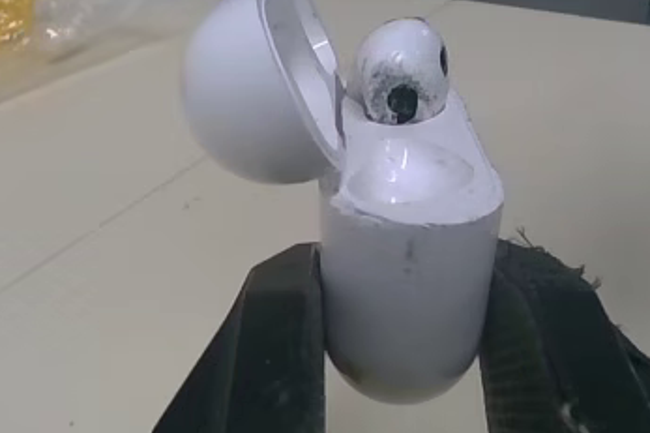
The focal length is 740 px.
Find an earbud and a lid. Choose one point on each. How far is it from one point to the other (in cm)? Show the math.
Earbud: at (399, 79), depth ≈ 8.2 cm
Lid: at (261, 89), depth ≈ 7.5 cm
Gap across the image ≈ 1.5 cm
Depth gap = 8.2 − 7.5 = 0.7 cm
Straight-line distance = √(gap across the image² + depth gap²) = √(1.5² + 0.7²) = 1.7 cm
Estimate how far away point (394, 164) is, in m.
0.078
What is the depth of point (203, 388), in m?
0.068
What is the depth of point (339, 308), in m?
0.083
